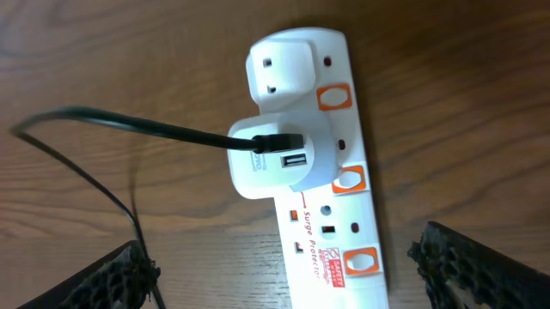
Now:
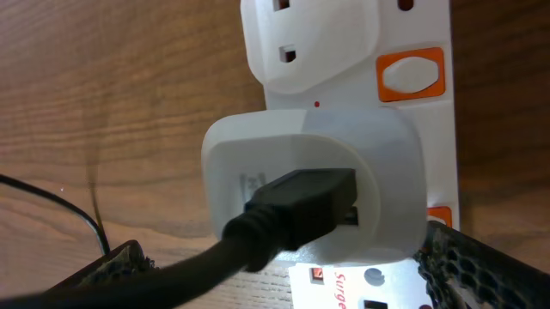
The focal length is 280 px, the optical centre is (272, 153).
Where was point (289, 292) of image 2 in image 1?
[278, 245]
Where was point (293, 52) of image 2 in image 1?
[274, 88]
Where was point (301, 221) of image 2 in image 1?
[278, 141]
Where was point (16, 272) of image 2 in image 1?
[53, 272]
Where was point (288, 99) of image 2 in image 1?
[272, 112]
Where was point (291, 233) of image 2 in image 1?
[272, 143]
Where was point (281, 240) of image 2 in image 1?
[268, 145]
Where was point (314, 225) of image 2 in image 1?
[283, 145]
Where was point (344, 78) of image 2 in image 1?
[301, 99]
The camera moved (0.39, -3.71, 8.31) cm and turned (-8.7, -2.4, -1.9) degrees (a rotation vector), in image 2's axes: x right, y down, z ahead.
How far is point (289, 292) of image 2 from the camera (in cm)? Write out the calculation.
Match in image 1: (278, 245)
Lens distortion: small
Corrected for the turn = (278, 245) rotated by (8.7, 2.4, 1.9) degrees = (287, 200)
Shift in y = 200 - 292 = -92 px
Pixels from centre = 200 - 153 = 47 px
Depth = (focal length · move down - pixels from centre · move ahead) / shift = (280 · (-3.71) - 47 · 8.31) / (-92) = (-1038.8 - 390.57) / (-92) = -1429.37 / (-92) = 15.5 cm
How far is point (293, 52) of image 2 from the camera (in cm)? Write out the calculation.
Match in image 1: (274, 88)
Lens distortion: small
Corrected for the turn = (274, 88) rotated by (8.7, 2.4, 1.9) degrees = (289, 41)
Shift in y = 41 - 52 = -11 px
Pixels from centre = 41 - 153 = -112 px
Depth = (focal length · move down - pixels from centre · move ahead) / shift = (280 · (-3.71) - (-112) · 8.31) / (-11) = (-1038.8 - (-930.72)) / (-11) = -108.08 / (-11) = 9.8 cm
